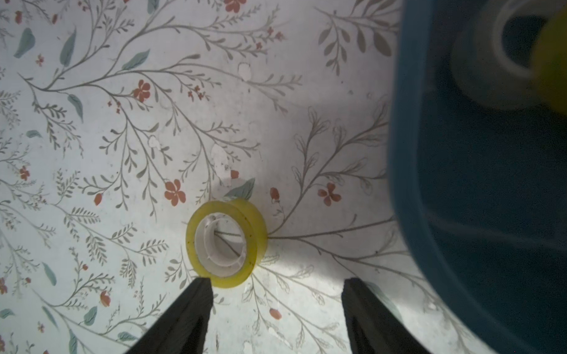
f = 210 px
The photo places the spot at (162, 284) at a depth of 158 mm.
In camera coordinates, the spot at (71, 329) has a depth of 188 mm.
From the spot at (162, 284) to the spot at (218, 343) it is 58 mm.
In the real scene, the spot at (220, 90) and the spot at (171, 175) are separated by 68 mm, point to point.
The spot at (220, 90) has a depth from the camera of 139 mm.
